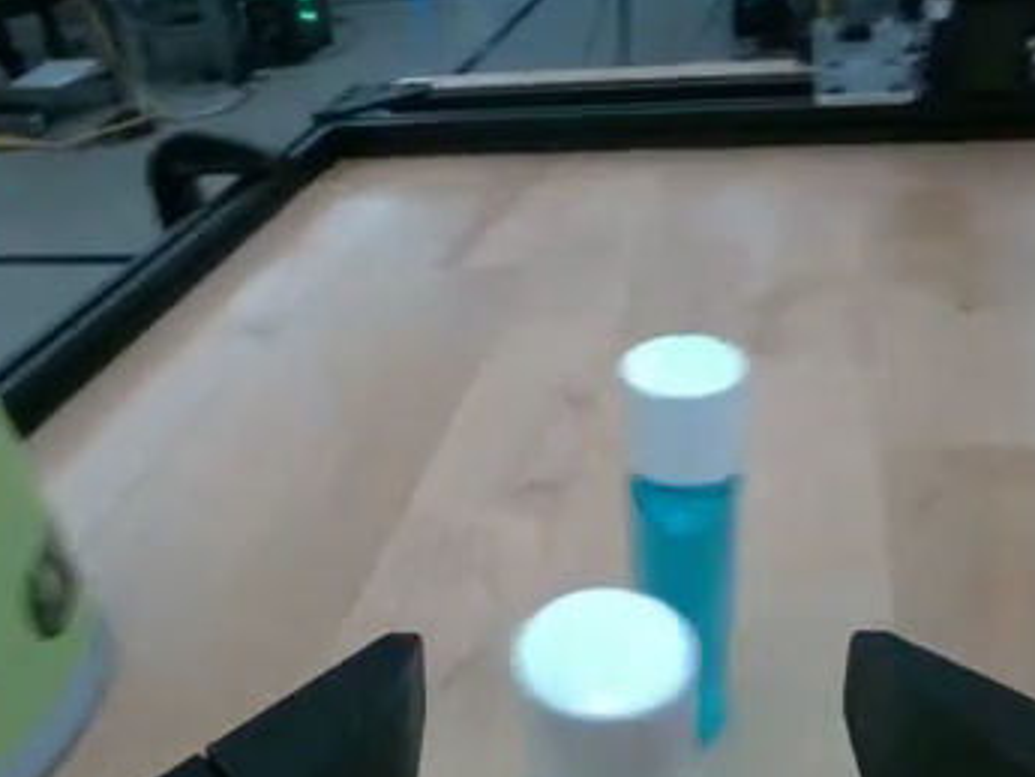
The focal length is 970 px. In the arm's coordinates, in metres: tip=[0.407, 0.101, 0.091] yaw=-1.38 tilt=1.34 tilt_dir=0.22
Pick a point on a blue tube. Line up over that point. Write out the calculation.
Blue tube: pixel (685, 514)
Spot straight below the gripper: (639, 754)
Error right in the picture ≈ 0.013 m
Error up in the picture ≈ 0.070 m
Picture right, in the arm's axes = (cos(yaw), sin(yaw)) = (cos(-1.38), sin(-1.38)) = (0.190, -0.982)
Picture up, in the arm's axes = (-sin(yaw), cos(yaw)) = (0.982, 0.190)
Move = error right · picture right + error up · picture up = 0.013 · (0.190, -0.982) + 0.070 · (0.982, 0.190) = (0.071, 0.001) m
Target = tip + move = (0.407, 0.101) + (0.071, 0.001) = (0.478, 0.102) m
Distance to move = √(0.071² + 0.001²) = 0.071 m
Lined up before moving (within 0.02 m)? 0.071 ≥ 0.02, so no
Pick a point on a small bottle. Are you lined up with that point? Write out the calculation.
Small bottle: pixel (604, 649)
Spot straight below the gripper: (639, 754)
Error right in the picture ≈ -0.003 m
Error up in the picture ≈ 0.010 m
Picture right, in the arm's axes = (cos(yaw), sin(yaw)) = (cos(-1.38), sin(-1.38)) = (0.190, -0.982)
Picture up, in the arm's axes = (-sin(yaw), cos(yaw)) = (0.982, 0.190)
Move = error right · picture right + error up · picture up = -0.003 · (0.190, -0.982) + 0.010 · (0.982, 0.190) = (0.009, 0.005) m
Target = tip + move = (0.407, 0.101) + (0.009, 0.005) = (0.416, 0.106) m
Distance to move = √(0.009² + 0.005²) = 0.010 m
Lined up (within 0.02 m)? 0.010 < 0.02, so yes
